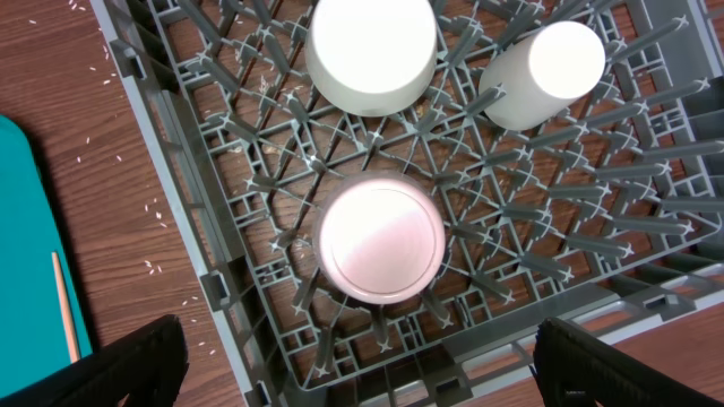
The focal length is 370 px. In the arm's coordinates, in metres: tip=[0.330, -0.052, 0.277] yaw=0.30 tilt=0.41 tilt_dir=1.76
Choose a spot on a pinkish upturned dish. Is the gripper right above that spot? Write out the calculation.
Pinkish upturned dish: at (382, 240)
Going straight down, the gripper lands at: (348, 241)
Gap right in the picture ≈ 0.027 m
Gap up in the picture ≈ 0.001 m
Picture right, in the arm's axes = (cos(yaw), sin(yaw)) = (cos(0.30), sin(0.30)) = (0.955, 0.296)
Picture up, in the arm's axes = (-sin(yaw), cos(yaw)) = (-0.296, 0.955)
Move = gap right · picture right + gap up · picture up = 0.027 · (0.955, 0.296) + 0.001 · (-0.296, 0.955) = (0.025, 0.009) m
Goal = tip + move = (0.330, -0.052) + (0.025, 0.009) = (0.355, -0.043) m
Distance to move = √(0.025² + 0.009²) = 0.027 m
Lined up (within 0.02 m)? 0.027 ≥ 0.02, so no
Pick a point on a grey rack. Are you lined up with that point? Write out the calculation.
Grey rack: at (226, 282)
Going straight down, the gripper lands at: (348, 241)
Gap right in the picture ≈ -0.099 m
Gap up in the picture ≈ -0.037 m
Picture right, in the arm's axes = (cos(yaw), sin(yaw)) = (cos(0.30), sin(0.30)) = (0.955, 0.296)
Picture up, in the arm's axes = (-sin(yaw), cos(yaw)) = (-0.296, 0.955)
Move = gap right · picture right + gap up · picture up = -0.099 · (0.955, 0.296) + (-0.037) · (-0.296, 0.955) = (-0.084, -0.065) m
Goal = tip + move = (0.330, -0.052) + (-0.084, -0.065) = (0.246, -0.117) m
Distance to move = √((-0.084)² + (-0.065)²) = 0.106 m
Lined up (within 0.02 m)? 0.106 ≥ 0.02, so no
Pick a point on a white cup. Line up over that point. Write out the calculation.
White cup: at (543, 68)
Going straight down, the gripper lands at: (348, 241)
Gap right in the picture ≈ 0.138 m
Gap up in the picture ≈ 0.128 m
Picture right, in the arm's axes = (cos(yaw), sin(yaw)) = (cos(0.30), sin(0.30)) = (0.955, 0.296)
Picture up, in the arm's axes = (-sin(yaw), cos(yaw)) = (-0.296, 0.955)
Move = gap right · picture right + gap up · picture up = 0.138 · (0.955, 0.296) + 0.128 · (-0.296, 0.955) = (0.094, 0.163) m
Goal = tip + move = (0.330, -0.052) + (0.094, 0.163) = (0.424, 0.111) m
Distance to move = √(0.094² + 0.163²) = 0.188 m
Lined up already (within 0.02 m)? 0.188 ≥ 0.02, so no
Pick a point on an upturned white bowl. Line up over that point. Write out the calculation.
Upturned white bowl: at (373, 51)
Going straight down, the gripper lands at: (348, 241)
Gap right in the picture ≈ 0.018 m
Gap up in the picture ≈ 0.146 m
Picture right, in the arm's axes = (cos(yaw), sin(yaw)) = (cos(0.30), sin(0.30)) = (0.955, 0.296)
Picture up, in the arm's axes = (-sin(yaw), cos(yaw)) = (-0.296, 0.955)
Move = gap right · picture right + gap up · picture up = 0.018 · (0.955, 0.296) + 0.146 · (-0.296, 0.955) = (-0.026, 0.145) m
Goal = tip + move = (0.330, -0.052) + (-0.026, 0.145) = (0.304, 0.093) m
Distance to move = √((-0.026)² + 0.145²) = 0.147 m
Lined up already (within 0.02 m)? 0.147 ≥ 0.02, so no
